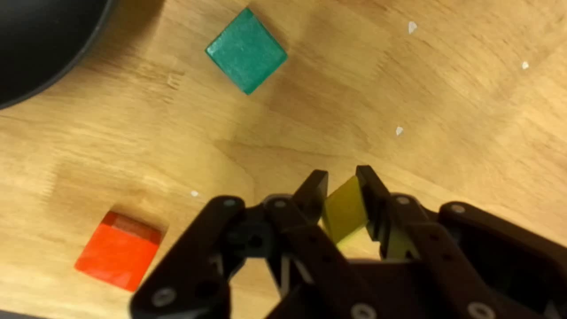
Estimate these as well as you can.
Okay, the green cube versus the flat-faced yellow block: which one's closer to the camera? Answer: the flat-faced yellow block
For a two-finger grasp, how wide is the green cube? Report lengths in meters. Answer: 0.034 m
